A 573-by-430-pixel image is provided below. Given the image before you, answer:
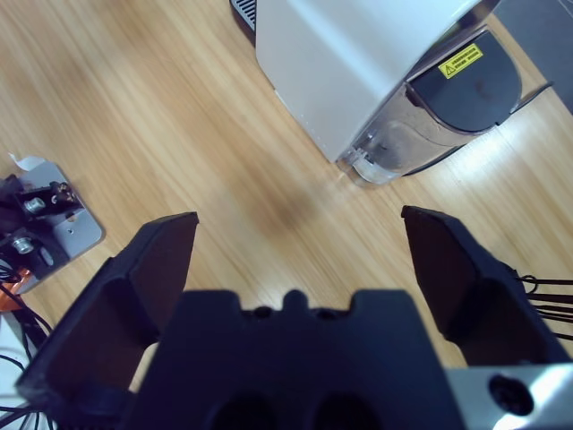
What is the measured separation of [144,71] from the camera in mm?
334

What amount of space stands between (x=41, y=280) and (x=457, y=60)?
442 millimetres

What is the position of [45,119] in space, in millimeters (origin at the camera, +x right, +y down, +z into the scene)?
(-294, -128, 306)

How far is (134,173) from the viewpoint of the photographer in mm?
314

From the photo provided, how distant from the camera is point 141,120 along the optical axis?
32.4cm

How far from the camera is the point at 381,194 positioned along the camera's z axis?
364 mm

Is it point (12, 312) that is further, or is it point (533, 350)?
point (12, 312)

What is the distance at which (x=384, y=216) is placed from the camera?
14.17 inches

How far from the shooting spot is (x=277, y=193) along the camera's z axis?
0.340m

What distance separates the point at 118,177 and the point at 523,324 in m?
0.369

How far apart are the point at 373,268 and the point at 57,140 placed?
16.26 inches

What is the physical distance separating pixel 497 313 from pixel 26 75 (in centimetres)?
49.6

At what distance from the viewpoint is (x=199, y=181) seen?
1.068ft

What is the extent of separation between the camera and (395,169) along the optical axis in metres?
0.287

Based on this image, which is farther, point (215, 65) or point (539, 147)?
point (539, 147)

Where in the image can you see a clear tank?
(394, 148)

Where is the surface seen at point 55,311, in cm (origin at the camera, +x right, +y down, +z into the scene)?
(-25.7, 9.0, 28.0)

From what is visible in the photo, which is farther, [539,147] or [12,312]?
[539,147]
